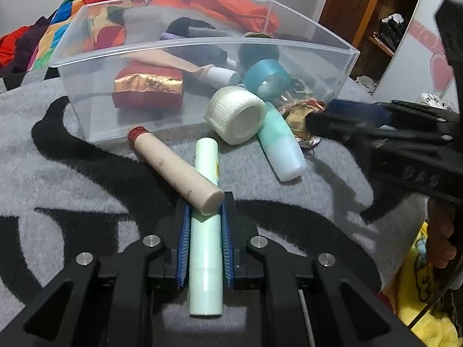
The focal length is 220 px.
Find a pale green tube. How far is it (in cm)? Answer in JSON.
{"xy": [205, 257], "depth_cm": 9.2}
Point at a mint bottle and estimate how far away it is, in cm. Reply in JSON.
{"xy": [281, 149], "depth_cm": 14.6}
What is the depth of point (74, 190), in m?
0.120
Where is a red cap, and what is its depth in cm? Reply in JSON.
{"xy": [137, 134], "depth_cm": 14.5}
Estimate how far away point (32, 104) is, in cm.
16.8
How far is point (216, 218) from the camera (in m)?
0.106
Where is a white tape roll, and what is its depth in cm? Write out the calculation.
Pixel: (236, 116)
Edges: (219, 136), (250, 92)
Apparent size = √((250 - 219)² + (136 - 92)²) = 54 px
Actual size ≈ 3.7 cm
Distance = focal length · actual size / apparent size = 220 · 3.7 / 54 = 15.1 cm
